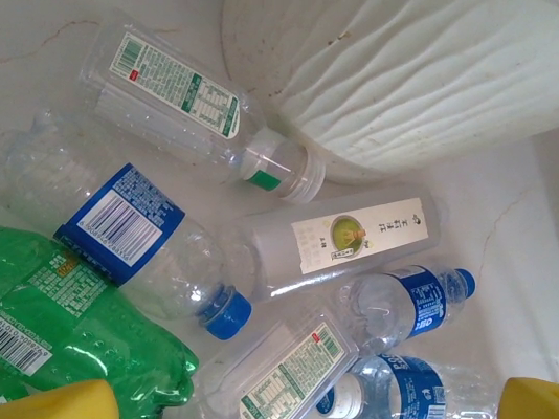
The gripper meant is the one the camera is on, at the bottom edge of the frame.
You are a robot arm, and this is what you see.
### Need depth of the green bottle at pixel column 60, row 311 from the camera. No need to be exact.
It's roughly 0.18 metres from the lens.

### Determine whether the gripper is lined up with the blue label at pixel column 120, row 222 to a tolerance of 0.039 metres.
no

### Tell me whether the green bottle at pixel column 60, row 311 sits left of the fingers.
yes

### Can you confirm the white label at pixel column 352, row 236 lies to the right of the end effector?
yes

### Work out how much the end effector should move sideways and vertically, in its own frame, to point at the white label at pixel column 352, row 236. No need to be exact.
Shift 0.03 metres right and 0.04 metres down.

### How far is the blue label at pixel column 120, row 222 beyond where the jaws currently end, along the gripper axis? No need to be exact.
Roughly 0.12 metres ahead of the tips.

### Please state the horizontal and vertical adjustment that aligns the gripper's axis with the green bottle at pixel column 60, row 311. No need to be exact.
Shift 0.11 metres left and 0.03 metres down.

